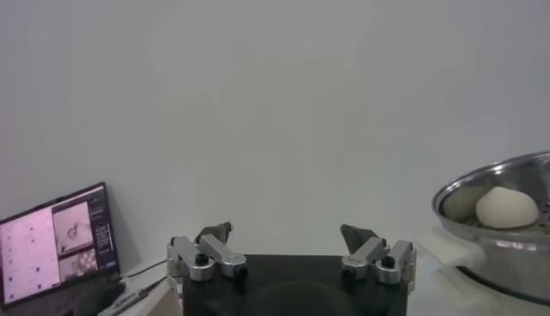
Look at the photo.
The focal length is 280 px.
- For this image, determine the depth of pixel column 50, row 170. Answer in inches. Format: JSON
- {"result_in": 34}
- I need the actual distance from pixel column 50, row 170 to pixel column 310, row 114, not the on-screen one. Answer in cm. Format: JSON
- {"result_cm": 80}
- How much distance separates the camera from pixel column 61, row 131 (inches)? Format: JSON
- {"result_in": 33}
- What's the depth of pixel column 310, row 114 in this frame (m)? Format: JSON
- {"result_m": 0.71}
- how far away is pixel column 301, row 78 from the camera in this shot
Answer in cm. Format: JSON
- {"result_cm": 70}
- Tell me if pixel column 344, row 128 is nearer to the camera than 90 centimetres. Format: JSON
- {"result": true}
